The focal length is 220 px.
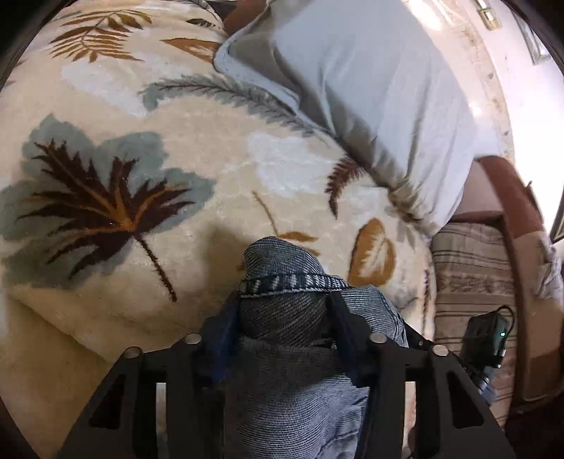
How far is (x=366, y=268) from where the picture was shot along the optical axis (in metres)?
0.274

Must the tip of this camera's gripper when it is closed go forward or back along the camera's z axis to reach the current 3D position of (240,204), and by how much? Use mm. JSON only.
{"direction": "forward", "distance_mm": 38}

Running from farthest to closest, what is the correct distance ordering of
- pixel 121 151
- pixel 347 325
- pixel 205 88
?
pixel 205 88 → pixel 121 151 → pixel 347 325

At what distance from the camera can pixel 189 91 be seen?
0.163 meters

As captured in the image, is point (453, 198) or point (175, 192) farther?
point (453, 198)

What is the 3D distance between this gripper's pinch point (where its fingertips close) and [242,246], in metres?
0.051

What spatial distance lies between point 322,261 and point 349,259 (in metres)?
0.053

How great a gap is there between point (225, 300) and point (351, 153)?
12.28 inches

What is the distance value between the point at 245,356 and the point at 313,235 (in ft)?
0.492

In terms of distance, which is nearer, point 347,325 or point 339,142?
point 347,325

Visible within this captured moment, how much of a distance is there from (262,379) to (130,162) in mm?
149

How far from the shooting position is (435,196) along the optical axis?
39.4 centimetres

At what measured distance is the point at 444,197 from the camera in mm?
413

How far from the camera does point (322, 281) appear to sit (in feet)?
0.375

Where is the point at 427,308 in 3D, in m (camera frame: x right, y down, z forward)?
(0.350, 0.167, 0.439)

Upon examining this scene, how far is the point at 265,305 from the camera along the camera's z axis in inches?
3.99

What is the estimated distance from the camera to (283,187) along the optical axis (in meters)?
0.210

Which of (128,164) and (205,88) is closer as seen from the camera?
(128,164)

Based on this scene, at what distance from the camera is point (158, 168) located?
128mm

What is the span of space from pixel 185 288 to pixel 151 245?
3.3 centimetres

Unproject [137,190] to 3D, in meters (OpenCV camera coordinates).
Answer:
(-0.093, -0.032, 0.114)

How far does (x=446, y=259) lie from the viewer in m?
0.555

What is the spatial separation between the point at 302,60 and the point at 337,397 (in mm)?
324

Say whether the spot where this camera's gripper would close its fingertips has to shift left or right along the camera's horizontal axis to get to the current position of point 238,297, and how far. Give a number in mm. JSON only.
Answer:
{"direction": "left", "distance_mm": 24}

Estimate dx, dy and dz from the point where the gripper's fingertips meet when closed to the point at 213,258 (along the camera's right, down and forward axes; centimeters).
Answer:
(-4.6, -2.3, 0.9)

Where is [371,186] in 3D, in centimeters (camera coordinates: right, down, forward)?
(15.5, -9.6, 36.4)

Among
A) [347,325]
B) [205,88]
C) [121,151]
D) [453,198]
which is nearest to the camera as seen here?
[347,325]
